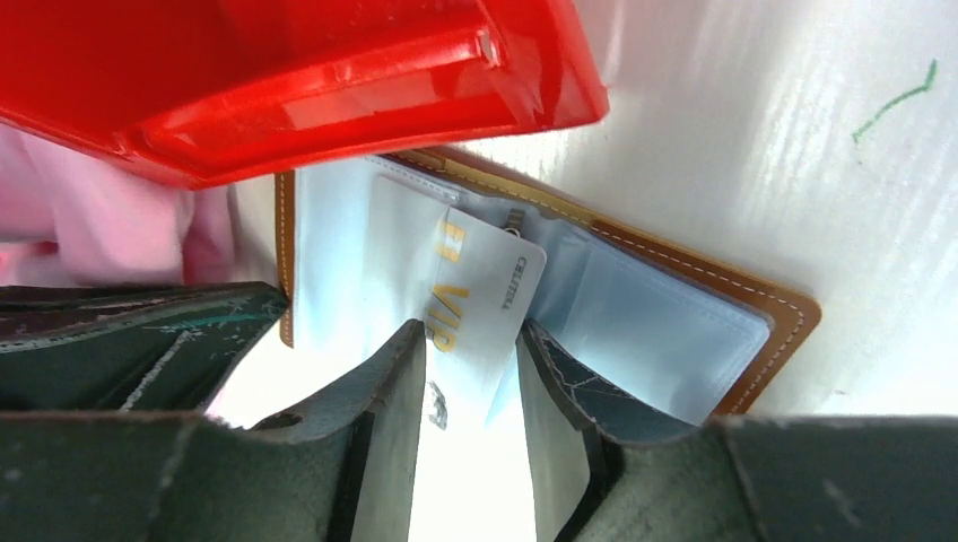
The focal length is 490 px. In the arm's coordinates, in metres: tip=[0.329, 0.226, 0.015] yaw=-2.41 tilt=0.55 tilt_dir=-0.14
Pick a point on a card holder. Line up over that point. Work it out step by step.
Card holder: pixel (689, 350)
Where the gripper would land: (479, 316)
Gap right in the picture ≈ 0.061 m
Gap up in the picture ≈ 0.003 m
Picture right, in the arm's axes = (cos(yaw), sin(yaw)) = (cos(-2.41), sin(-2.41)) = (-0.744, -0.668)
Picture up, in the arm's axes = (-sin(yaw), cos(yaw)) = (0.668, -0.744)
Move = gap right × picture right + gap up × picture up = 0.061 × (-0.744, -0.668) + 0.003 × (0.668, -0.744) = (-0.043, -0.043) m
New position = tip + move = (0.329, 0.226) + (-0.043, -0.043) = (0.286, 0.183) m
Length of the move = √((-0.043)² + (-0.043)²) = 0.061 m
Already lined up (within 0.02 m)? 0.061 ≥ 0.02, so no
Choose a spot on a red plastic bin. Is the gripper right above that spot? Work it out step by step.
Red plastic bin: pixel (307, 81)
Where the gripper would land: (479, 316)
Gap right in the picture ≈ -0.017 m
Gap up in the picture ≈ 0.074 m
Picture right, in the arm's axes = (cos(yaw), sin(yaw)) = (cos(-2.41), sin(-2.41)) = (-0.744, -0.668)
Picture up, in the arm's axes = (-sin(yaw), cos(yaw)) = (0.668, -0.744)
Move = gap right × picture right + gap up × picture up = -0.017 × (-0.744, -0.668) + 0.074 × (0.668, -0.744) = (0.062, -0.044) m
New position = tip + move = (0.329, 0.226) + (0.062, -0.044) = (0.391, 0.182) m
Length of the move = √(0.062² + (-0.044)²) = 0.076 m
Lined up (within 0.02 m)? 0.076 ≥ 0.02, so no
